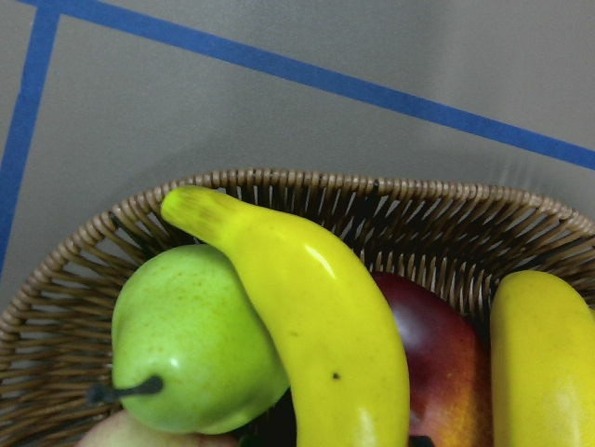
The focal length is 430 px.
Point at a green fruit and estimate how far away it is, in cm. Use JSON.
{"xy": [189, 330], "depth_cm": 13.0}
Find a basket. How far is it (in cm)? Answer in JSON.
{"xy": [451, 237], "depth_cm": 20.5}
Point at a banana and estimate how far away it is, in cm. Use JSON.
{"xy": [323, 309], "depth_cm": 12.1}
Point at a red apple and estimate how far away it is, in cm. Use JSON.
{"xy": [447, 354], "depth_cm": 15.4}
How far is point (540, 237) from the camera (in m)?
0.20
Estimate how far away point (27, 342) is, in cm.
16.7
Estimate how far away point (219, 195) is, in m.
0.15
